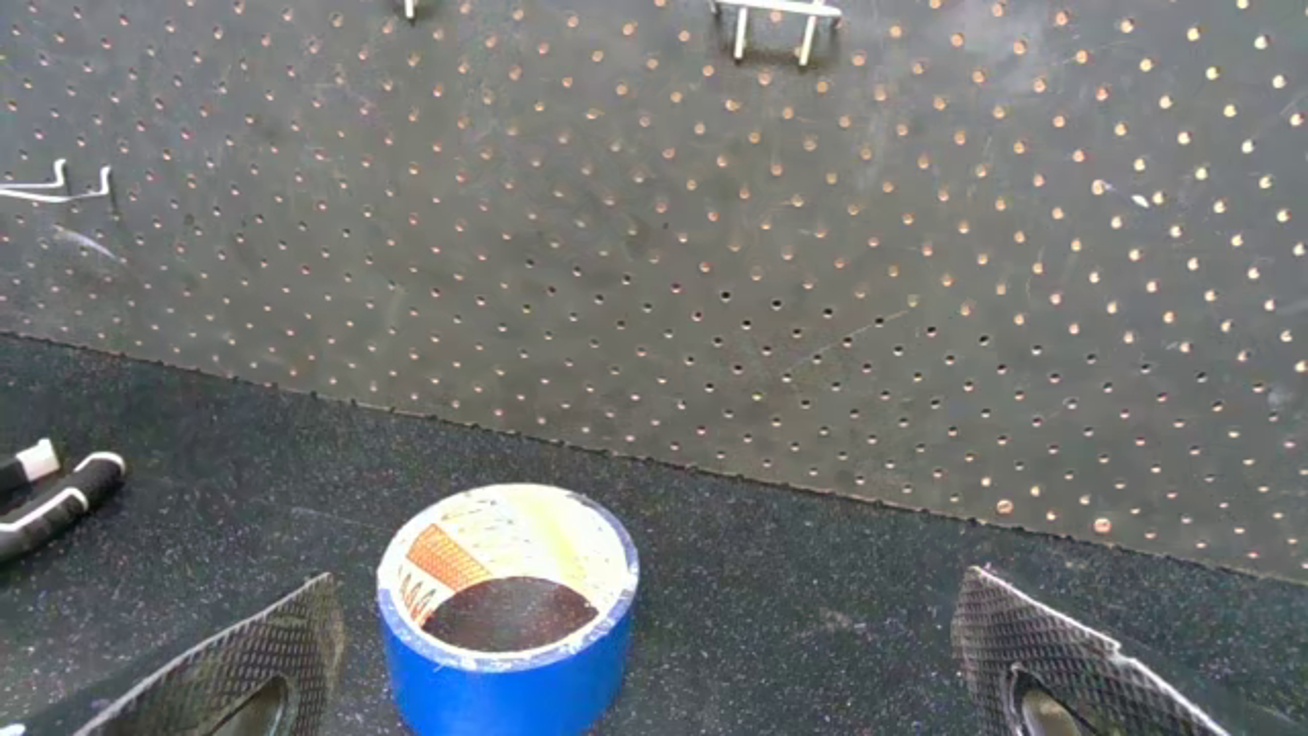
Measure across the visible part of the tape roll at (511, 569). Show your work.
Real size ≈ 8.1 cm
Opposite edges: (381, 610), (630, 610)
Apparent size = 630 − 381 = 249 px
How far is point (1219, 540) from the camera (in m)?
0.35
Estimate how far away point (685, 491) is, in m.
0.36
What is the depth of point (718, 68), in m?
0.30
